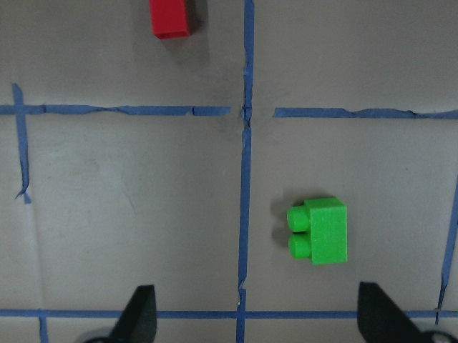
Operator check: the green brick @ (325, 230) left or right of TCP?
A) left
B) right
B)
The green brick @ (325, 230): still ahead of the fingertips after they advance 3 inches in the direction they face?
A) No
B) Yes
B)
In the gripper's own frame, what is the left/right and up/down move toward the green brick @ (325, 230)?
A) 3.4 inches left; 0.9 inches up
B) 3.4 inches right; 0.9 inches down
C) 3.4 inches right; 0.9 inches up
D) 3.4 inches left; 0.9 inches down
B)
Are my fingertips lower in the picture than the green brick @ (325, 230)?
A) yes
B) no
A)
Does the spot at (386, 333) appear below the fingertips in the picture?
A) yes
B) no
A)
